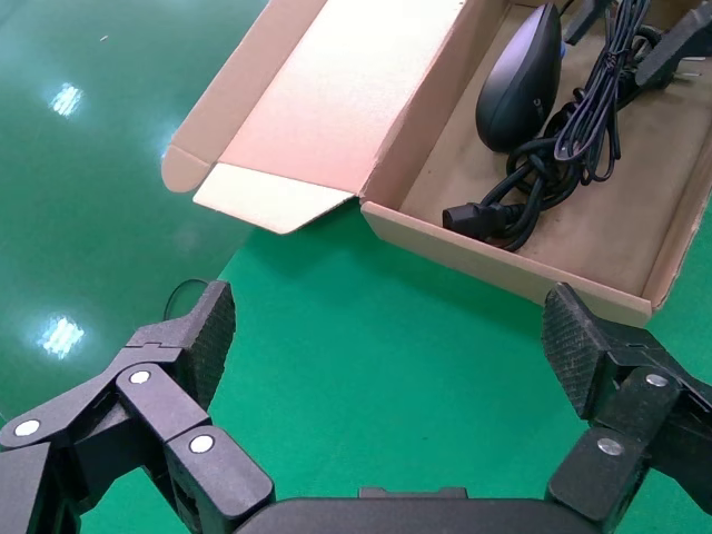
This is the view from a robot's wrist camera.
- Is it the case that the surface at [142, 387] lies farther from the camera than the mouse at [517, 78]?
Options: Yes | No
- No
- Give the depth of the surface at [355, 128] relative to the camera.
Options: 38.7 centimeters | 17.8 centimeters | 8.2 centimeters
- 38.7 centimeters
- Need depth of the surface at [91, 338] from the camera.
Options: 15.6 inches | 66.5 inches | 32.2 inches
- 15.6 inches
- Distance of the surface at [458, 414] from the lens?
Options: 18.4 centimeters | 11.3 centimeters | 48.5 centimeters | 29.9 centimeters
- 29.9 centimeters
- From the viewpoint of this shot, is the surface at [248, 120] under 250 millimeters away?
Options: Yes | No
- No
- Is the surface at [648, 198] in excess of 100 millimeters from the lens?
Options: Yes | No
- Yes
